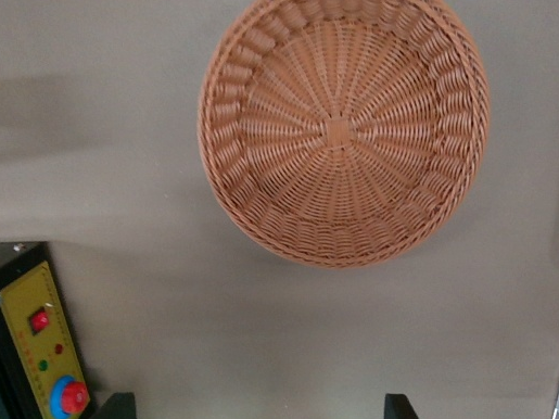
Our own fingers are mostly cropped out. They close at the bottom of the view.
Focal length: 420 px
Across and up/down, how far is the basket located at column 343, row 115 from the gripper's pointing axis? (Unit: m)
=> Move the gripper 0.067 m to the right and 0.163 m up.
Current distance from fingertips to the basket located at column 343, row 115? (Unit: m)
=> My estimate: 0.368 m.
